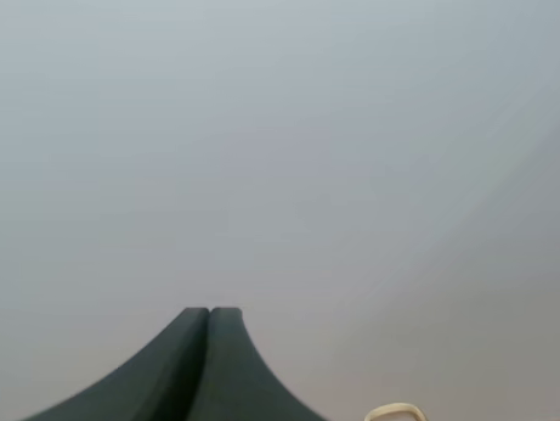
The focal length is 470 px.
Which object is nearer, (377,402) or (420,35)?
(420,35)

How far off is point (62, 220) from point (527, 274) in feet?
1.50

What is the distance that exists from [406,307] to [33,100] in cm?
41.5

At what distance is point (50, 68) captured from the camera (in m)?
0.44

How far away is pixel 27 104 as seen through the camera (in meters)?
0.45

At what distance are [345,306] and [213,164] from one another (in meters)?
0.19

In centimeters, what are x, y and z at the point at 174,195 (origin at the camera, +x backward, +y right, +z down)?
(-45.7, -10.3, -1.5)

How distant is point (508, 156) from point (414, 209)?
98mm

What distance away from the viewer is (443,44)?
1.416 feet

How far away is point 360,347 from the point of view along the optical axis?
476 millimetres

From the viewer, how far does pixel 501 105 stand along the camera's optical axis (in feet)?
1.44

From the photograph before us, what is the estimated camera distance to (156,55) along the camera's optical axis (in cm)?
43.7

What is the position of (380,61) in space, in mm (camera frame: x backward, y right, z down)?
(-435, 92, -136)

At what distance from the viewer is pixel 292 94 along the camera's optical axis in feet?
1.45

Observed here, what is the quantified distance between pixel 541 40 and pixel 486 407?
14.00 inches

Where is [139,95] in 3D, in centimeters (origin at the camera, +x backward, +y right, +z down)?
(-44.3, -13.4, -10.9)

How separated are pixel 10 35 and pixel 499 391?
0.59 m

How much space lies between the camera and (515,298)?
1.526 feet

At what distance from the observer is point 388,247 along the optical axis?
0.46 meters
